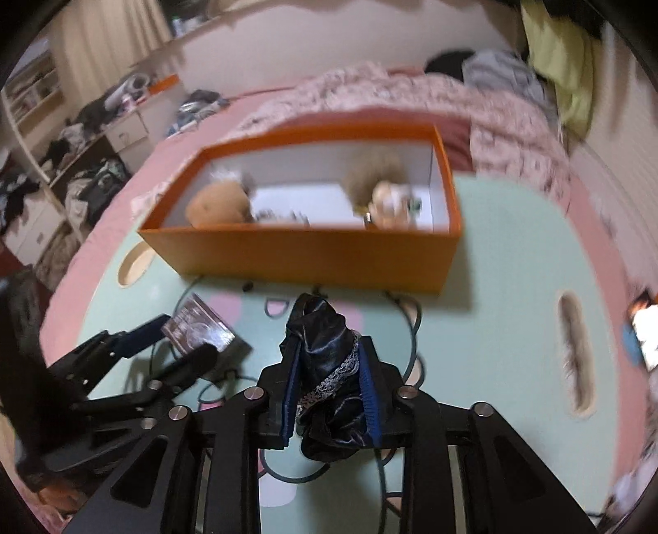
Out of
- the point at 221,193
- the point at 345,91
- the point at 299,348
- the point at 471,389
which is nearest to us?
the point at 299,348

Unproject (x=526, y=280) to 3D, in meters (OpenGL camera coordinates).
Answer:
(0.158, 0.000, -0.158)

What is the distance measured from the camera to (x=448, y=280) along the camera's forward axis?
0.172 meters

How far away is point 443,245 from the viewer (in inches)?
4.80

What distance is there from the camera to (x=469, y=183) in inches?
8.92

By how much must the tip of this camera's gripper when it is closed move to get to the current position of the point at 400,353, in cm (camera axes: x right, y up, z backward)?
(4.4, -1.0, -2.1)

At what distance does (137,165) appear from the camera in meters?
1.092

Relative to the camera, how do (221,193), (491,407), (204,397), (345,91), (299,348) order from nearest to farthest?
(491,407) < (299,348) < (204,397) < (221,193) < (345,91)

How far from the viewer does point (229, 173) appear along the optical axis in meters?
0.250

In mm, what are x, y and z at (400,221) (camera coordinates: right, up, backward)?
(52, 42, -176)

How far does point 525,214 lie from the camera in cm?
19.3

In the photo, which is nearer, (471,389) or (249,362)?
(471,389)

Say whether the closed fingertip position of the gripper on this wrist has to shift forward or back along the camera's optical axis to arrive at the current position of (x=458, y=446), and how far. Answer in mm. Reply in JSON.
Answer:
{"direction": "back", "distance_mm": 68}

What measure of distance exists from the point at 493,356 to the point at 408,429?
0.109 m

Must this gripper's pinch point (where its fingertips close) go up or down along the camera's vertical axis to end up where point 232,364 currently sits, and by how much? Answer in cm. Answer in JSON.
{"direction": "down", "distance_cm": 2.4}

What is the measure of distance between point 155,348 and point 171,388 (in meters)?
0.096

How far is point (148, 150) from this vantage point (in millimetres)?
1005

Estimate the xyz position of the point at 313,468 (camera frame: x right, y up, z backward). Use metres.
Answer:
(-0.009, -0.111, -0.119)

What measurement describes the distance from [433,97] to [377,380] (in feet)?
2.973

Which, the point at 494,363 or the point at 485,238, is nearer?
the point at 494,363

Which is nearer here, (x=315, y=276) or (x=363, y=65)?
(x=315, y=276)

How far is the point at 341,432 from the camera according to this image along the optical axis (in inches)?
3.70

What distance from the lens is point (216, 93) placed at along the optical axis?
3.464 feet

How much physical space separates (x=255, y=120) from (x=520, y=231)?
2.561ft

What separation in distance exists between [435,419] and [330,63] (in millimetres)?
1386

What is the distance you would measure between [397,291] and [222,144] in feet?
0.741

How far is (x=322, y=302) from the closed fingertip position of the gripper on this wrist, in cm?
2.5
